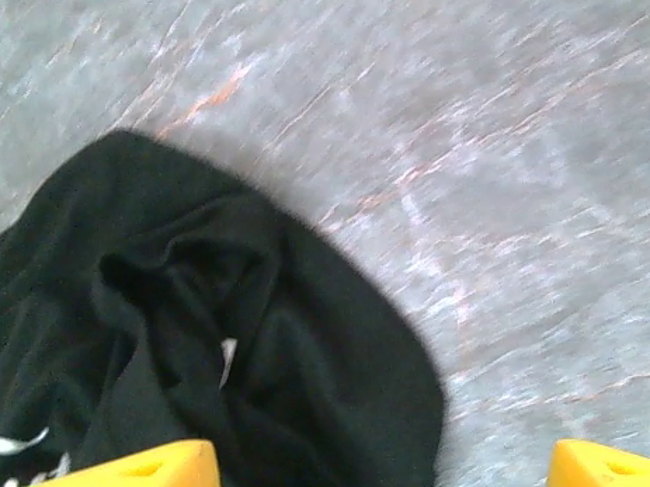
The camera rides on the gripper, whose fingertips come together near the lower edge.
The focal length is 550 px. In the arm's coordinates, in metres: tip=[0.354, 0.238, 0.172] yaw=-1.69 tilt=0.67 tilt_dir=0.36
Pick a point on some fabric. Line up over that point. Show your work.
Fabric: at (83, 340)
Where the gripper would land: (504, 382)
Offset right in the picture ≈ -0.181 m
Offset up in the picture ≈ 0.019 m
Picture right, in the arm's axes = (cos(yaw), sin(yaw)) = (cos(-1.69), sin(-1.69)) = (-0.119, -0.993)
Picture up, in the arm's axes = (-sin(yaw), cos(yaw)) = (0.993, -0.119)
Move = offset right × picture right + offset up × picture up = -0.181 × (-0.119, -0.993) + 0.019 × (0.993, -0.119) = (0.040, 0.177) m
Goal = tip + move = (0.354, 0.238) + (0.040, 0.177) = (0.394, 0.415) m
Distance to move = √(0.040² + 0.177²) = 0.181 m
Already lined up (within 0.02 m)? 0.181 ≥ 0.02, so no
